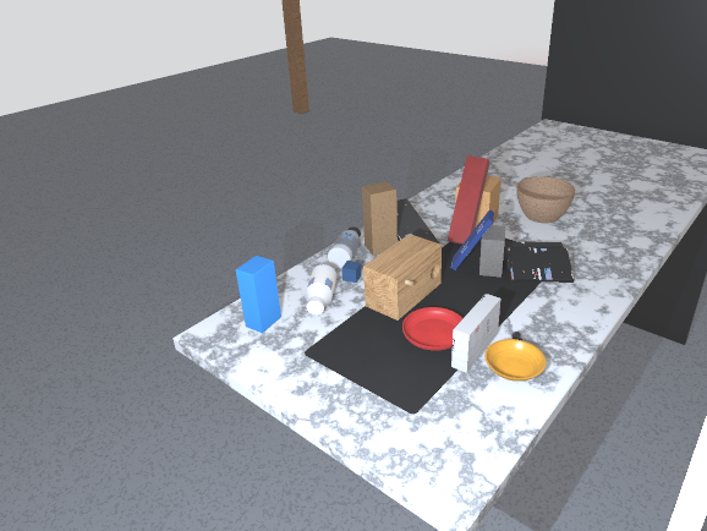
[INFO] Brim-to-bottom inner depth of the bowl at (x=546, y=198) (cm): 6.1 cm
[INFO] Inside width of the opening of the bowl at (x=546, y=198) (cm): 12.1 cm
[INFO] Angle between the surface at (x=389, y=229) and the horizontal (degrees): 90°
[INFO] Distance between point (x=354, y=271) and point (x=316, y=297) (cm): 12.0 cm
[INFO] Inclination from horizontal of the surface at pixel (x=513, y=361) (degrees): 2°
